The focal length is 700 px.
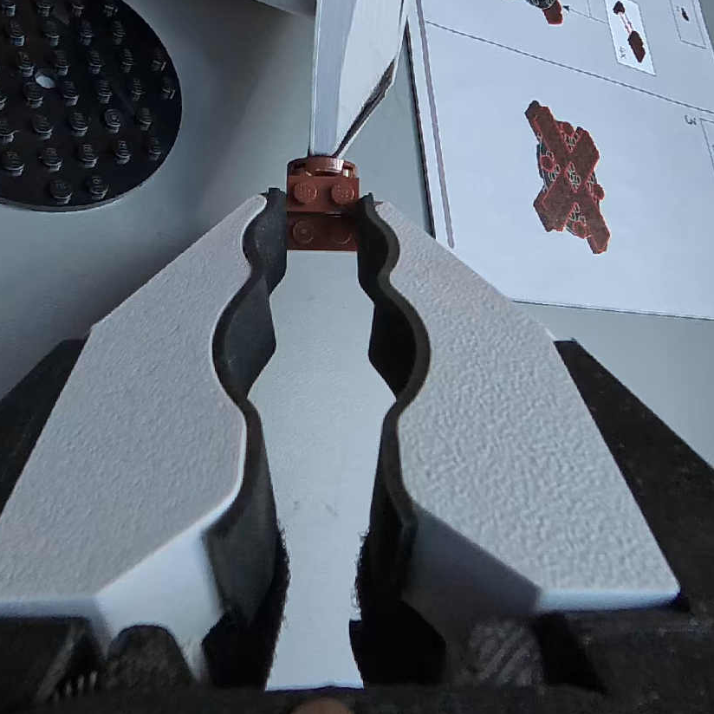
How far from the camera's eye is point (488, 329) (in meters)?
0.097

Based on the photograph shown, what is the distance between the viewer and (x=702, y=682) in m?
0.063

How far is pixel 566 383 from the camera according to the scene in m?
0.089

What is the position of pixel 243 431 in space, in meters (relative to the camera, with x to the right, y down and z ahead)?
(-0.013, 0.008, 0.082)

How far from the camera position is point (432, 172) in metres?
0.210

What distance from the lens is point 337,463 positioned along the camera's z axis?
175 mm

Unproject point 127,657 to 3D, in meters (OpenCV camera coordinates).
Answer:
(-0.019, 0.024, 0.062)

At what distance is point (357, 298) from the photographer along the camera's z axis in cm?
18.7

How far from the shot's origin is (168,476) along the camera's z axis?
0.254 ft

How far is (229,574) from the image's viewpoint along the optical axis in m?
0.075

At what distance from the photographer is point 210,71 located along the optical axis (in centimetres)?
17.8

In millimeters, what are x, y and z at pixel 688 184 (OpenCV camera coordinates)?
(133, -71, 278)
